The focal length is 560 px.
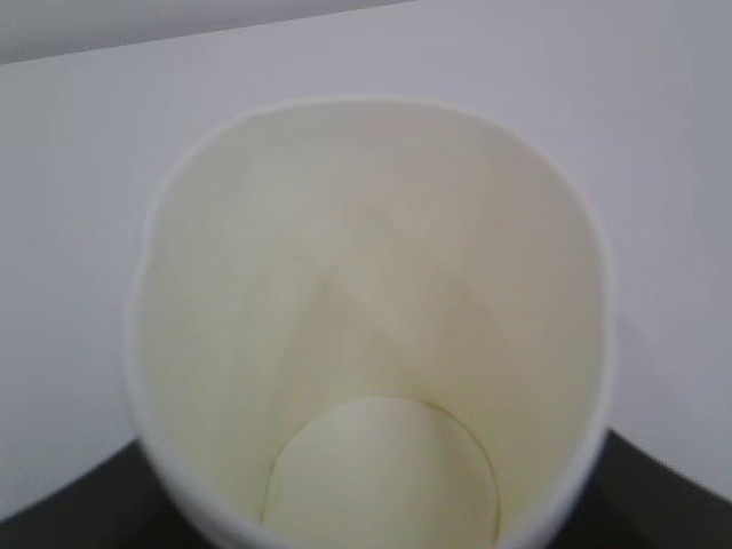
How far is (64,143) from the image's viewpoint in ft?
0.840

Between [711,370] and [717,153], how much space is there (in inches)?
4.38

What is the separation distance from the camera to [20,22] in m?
0.343

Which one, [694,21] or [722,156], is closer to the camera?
[722,156]

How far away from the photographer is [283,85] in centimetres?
28.8

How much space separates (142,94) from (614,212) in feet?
0.753

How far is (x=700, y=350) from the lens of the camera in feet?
0.507

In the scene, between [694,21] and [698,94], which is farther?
[694,21]

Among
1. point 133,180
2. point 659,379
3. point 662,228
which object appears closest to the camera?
point 659,379

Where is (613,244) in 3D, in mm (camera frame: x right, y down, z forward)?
(82, -4, 187)

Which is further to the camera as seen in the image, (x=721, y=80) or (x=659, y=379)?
(x=721, y=80)

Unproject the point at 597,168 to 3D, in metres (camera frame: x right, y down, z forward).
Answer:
(0.090, -0.034, 0.219)

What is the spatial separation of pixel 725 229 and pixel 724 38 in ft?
0.554

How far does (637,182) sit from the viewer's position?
0.694ft

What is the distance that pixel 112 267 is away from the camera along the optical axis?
0.632 feet

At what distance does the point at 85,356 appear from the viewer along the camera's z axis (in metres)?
0.164

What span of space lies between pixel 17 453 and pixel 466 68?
251 mm

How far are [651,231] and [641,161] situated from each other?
0.043 m

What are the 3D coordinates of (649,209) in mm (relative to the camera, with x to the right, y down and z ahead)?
(100, -16, 200)

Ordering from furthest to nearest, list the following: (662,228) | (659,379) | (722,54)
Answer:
(722,54) > (662,228) > (659,379)

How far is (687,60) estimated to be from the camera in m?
0.284

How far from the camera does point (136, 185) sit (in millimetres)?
228
